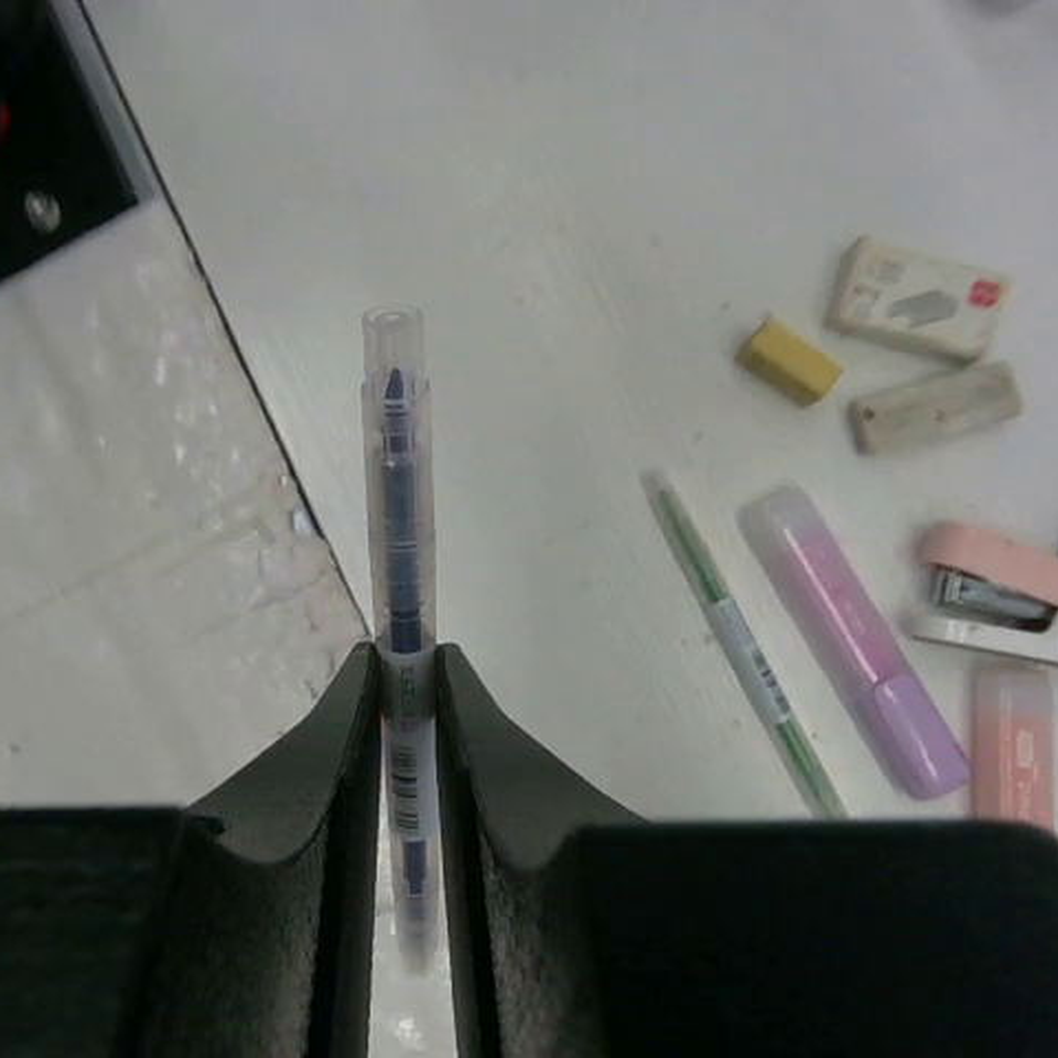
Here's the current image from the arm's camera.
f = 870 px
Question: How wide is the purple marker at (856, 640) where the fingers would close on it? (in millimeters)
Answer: Something like 25 millimeters.

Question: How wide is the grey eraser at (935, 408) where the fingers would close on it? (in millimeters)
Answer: Something like 23 millimeters.

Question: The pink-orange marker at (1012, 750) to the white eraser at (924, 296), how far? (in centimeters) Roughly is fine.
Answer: Somewhere around 16 centimeters.

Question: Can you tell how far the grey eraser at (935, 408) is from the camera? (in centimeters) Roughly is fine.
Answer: Depth: 30 centimeters.

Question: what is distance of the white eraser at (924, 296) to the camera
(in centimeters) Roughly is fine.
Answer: 30 centimeters from the camera.

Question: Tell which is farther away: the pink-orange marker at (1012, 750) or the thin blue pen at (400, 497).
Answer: I think the pink-orange marker.

